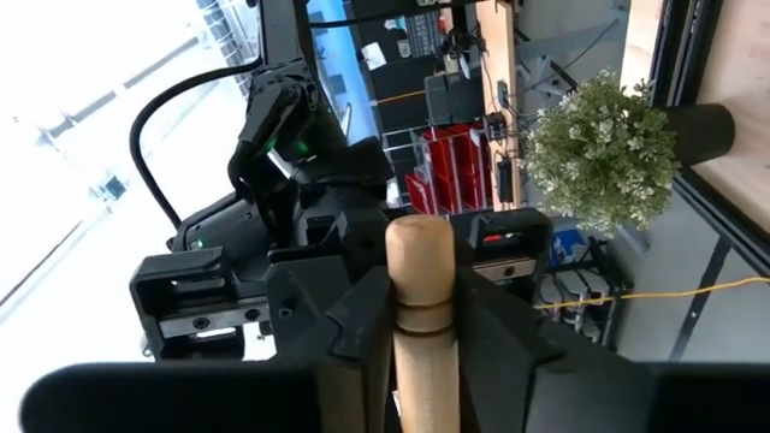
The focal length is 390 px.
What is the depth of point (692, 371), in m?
0.04
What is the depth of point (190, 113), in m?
3.44
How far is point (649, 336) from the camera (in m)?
2.54
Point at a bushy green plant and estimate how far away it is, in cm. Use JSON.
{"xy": [599, 164], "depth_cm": 43.2}
